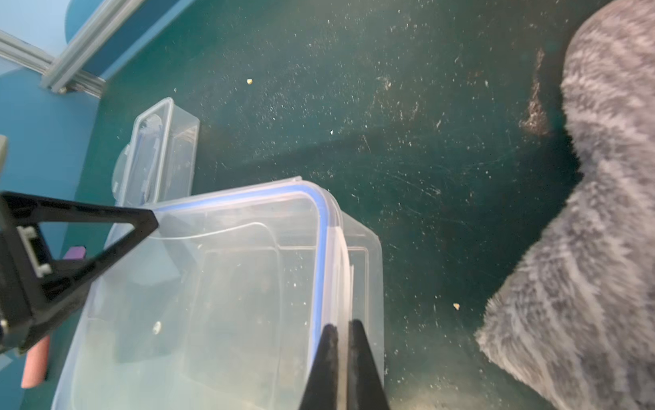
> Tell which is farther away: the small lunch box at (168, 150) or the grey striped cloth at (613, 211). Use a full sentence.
From the camera's viewpoint, the farther of the small lunch box at (168, 150) and the grey striped cloth at (613, 211) is the small lunch box.
